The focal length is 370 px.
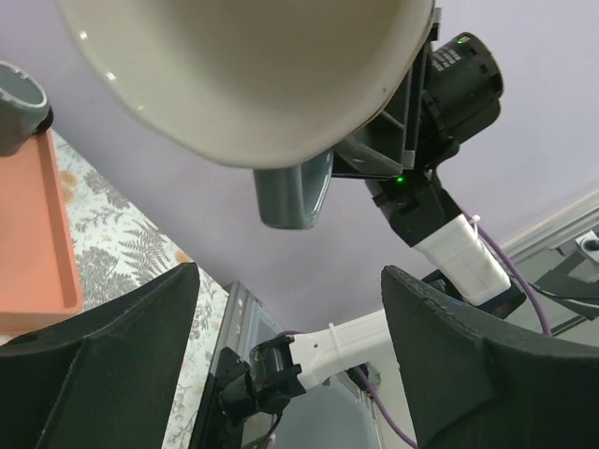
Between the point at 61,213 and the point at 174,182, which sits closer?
the point at 61,213

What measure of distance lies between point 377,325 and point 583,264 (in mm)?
539

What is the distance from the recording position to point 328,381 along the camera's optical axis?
0.890 metres

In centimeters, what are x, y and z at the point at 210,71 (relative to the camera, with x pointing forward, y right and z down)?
(9.1, -2.1, -3.9)

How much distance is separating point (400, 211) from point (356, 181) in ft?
1.357

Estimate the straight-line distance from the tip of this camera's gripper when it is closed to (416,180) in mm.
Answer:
194

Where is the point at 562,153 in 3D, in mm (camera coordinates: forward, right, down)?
(683, 510, -140)

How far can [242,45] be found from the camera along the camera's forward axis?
9.3 centimetres

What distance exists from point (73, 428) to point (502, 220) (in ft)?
2.704

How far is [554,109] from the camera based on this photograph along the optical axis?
0.648m

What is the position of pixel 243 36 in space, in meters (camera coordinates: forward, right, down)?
(0.093, -0.012, -0.048)

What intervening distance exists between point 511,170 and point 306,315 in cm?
52.7

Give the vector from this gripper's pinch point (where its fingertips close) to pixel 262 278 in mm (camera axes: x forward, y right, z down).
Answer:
(667, -64, 94)

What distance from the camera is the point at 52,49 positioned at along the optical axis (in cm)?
60.3

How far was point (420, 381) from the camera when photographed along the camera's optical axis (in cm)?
10.3

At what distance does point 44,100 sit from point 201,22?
500mm

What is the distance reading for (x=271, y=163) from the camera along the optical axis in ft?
0.278

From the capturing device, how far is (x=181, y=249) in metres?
0.727

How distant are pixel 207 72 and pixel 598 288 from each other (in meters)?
0.798

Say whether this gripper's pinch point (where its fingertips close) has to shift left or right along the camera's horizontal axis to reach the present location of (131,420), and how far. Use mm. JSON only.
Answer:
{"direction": "left", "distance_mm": 38}

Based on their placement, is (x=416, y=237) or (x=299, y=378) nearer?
(x=416, y=237)

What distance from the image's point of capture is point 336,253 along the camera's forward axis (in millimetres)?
790

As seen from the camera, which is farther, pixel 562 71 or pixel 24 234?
pixel 562 71

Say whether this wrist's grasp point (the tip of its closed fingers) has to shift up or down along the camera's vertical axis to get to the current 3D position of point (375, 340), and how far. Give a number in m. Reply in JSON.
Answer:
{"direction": "down", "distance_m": 0.132}

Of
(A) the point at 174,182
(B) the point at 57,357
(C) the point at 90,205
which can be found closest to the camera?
(B) the point at 57,357

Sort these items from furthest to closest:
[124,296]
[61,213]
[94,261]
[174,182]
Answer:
[174,182] → [94,261] → [61,213] → [124,296]

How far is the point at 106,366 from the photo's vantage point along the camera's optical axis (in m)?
0.077
